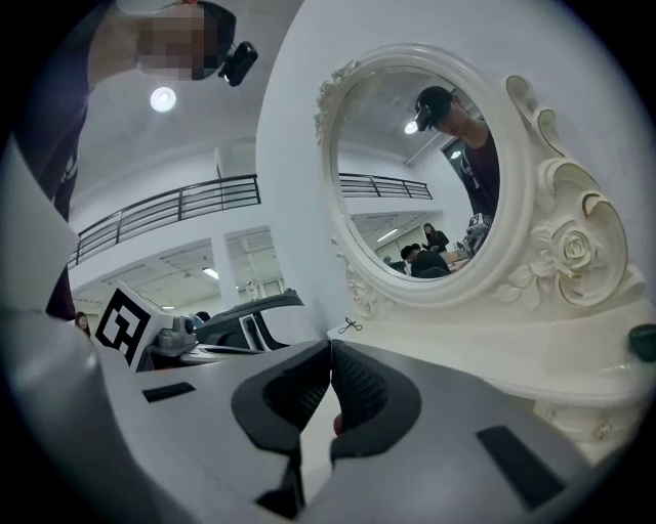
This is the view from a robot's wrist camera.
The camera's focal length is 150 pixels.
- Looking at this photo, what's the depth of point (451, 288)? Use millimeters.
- Somewhere near 232 millimeters.
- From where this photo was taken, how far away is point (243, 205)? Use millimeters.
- It's 2541 millimeters away.
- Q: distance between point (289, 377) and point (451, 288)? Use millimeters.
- About 285 millimeters apart.
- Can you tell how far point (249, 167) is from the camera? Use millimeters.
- The depth is 3042 millimeters.
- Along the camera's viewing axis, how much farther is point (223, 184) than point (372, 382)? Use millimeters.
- Something like 2490 millimeters.
